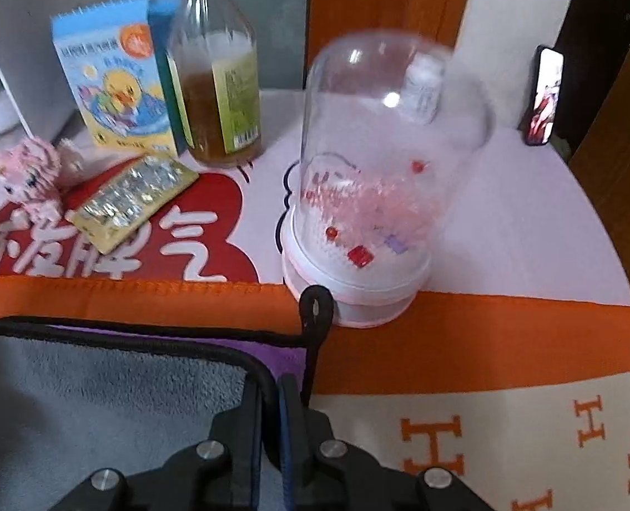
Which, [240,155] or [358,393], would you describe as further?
[240,155]

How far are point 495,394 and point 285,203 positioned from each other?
231 millimetres

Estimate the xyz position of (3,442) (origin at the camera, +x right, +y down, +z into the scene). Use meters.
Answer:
(-0.205, 0.121, 0.127)

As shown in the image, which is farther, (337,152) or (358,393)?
(358,393)

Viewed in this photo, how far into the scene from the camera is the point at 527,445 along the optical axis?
0.189m

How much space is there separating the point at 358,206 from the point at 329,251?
0.039 metres

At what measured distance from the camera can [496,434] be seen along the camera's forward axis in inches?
7.62

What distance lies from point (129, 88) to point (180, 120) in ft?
0.198

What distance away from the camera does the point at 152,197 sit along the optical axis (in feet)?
0.903

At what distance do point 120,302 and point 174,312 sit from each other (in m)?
0.045

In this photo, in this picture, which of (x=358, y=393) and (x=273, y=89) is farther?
(x=273, y=89)

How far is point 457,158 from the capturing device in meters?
0.146

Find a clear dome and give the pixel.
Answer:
(378, 162)

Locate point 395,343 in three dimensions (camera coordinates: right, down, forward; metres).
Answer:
(0.057, 0.060, 0.227)

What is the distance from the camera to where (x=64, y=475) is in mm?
123

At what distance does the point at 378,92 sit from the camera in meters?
0.126

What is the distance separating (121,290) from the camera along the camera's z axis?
22.6 cm

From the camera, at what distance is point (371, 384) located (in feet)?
0.683
